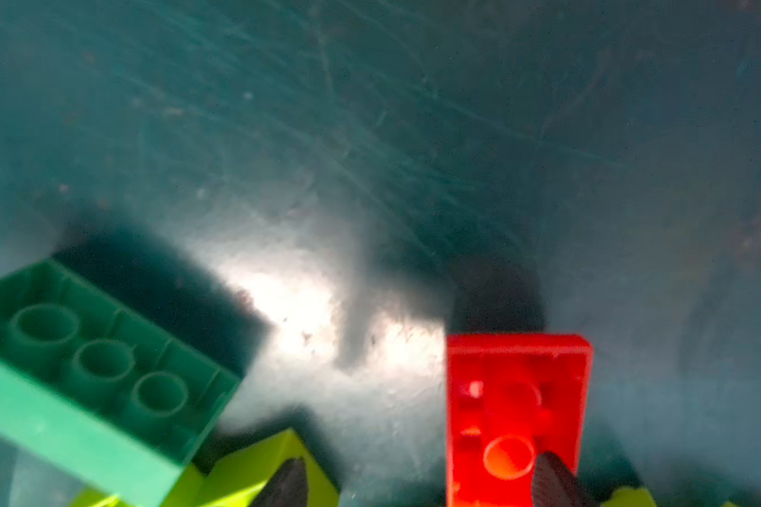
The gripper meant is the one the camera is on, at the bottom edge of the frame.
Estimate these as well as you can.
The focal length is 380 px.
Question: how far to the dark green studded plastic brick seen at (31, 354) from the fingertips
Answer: 93 mm

